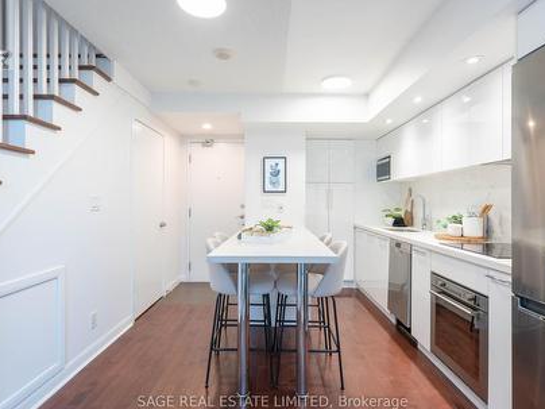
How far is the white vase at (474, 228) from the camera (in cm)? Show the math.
Opposite edges: (462, 226), (484, 226)
True span ~ 17.5 cm
Span in the image = 484 - 462 = 22 px
Focal length ~ 310 px
Distance = focal length * true span / span in the image = 310 * 17.5 / 22 = 246.6 cm
